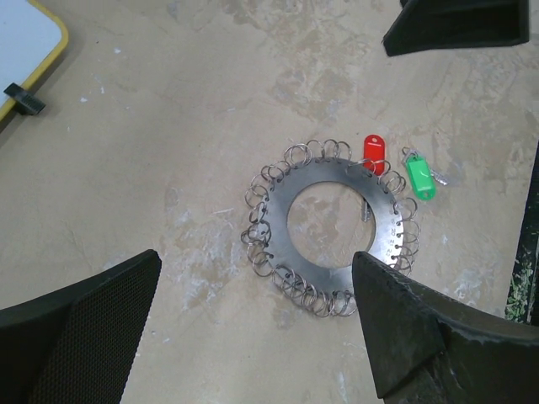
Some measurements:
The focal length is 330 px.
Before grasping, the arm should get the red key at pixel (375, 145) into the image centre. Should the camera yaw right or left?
right
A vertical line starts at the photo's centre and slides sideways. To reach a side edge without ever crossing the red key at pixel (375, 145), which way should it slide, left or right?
left
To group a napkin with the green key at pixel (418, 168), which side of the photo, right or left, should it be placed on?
right
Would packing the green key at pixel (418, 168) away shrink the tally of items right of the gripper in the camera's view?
yes
